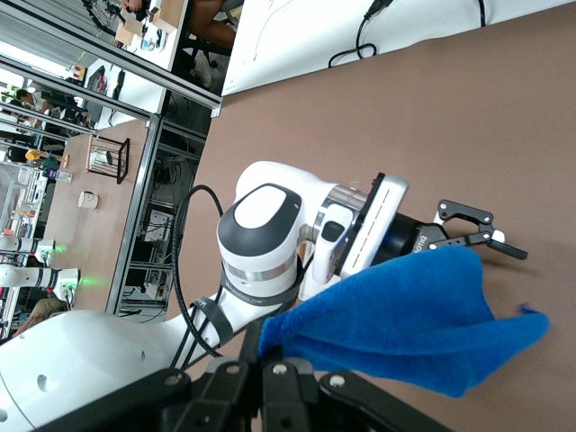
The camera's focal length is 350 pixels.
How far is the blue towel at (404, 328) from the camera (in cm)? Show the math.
Physical size ≈ 6.8 cm
Endpoints: (395, 378), (419, 253)
Size in the image = √((419 - 395)² + (378 - 253)²) = 127 px
Distance from the camera = focal length · physical size / size in the image = 350 · 6.8 / 127 = 18.7 cm
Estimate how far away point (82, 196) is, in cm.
204.5
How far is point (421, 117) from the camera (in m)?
0.611
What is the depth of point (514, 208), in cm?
47.9
